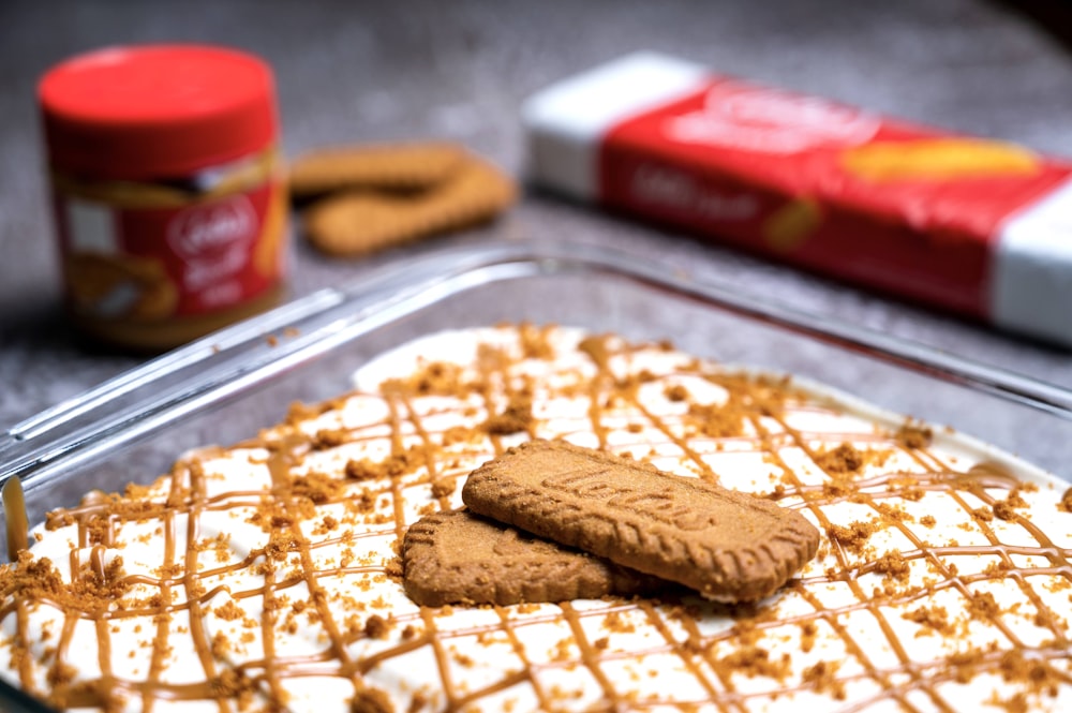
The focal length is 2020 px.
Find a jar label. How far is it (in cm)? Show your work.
Position in the image: (172, 254)
Endpoints: (64, 265), (281, 243)
Size in pixels = sqrt((281 - 64)^2 + (265 - 243)^2) = 218 px
Physical size: about 6.6 cm
Distance from the camera = focal length * physical size / size in pixels = 2020 * 6.6 / 218 = 61.2 cm
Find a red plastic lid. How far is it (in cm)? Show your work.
Position in the image: (155, 109)
Endpoints: (44, 118), (273, 101)
Size in pixels = sqrt((273 - 44)^2 + (118 - 101)^2) = 230 px
Physical size: about 6.8 cm
Distance from the camera = focal length * physical size / size in pixels = 2020 * 6.8 / 230 = 59.7 cm
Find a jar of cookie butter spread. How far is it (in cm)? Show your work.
Position in the image: (165, 191)
Endpoints: (152, 45), (178, 343)
Size in pixels = sqrt((178 - 152)^2 + (343 - 45)^2) = 299 px
Physical size: about 9.0 cm
Distance from the camera = focal length * physical size / size in pixels = 2020 * 9.0 / 299 = 60.8 cm
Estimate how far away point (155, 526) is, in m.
0.51
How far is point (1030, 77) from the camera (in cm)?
81.6
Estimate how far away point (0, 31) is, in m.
0.86
